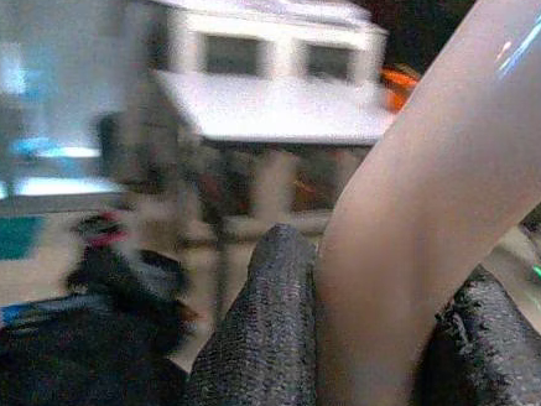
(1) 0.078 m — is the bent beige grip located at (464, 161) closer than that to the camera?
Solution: yes
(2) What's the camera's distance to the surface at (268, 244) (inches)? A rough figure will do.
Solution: 4 in
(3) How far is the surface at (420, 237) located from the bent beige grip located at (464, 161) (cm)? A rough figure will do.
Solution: 1 cm
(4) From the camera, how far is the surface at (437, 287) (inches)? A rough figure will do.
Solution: 3 in
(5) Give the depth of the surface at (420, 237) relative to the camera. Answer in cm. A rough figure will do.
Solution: 6 cm
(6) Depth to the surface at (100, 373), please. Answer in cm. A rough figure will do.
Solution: 90 cm
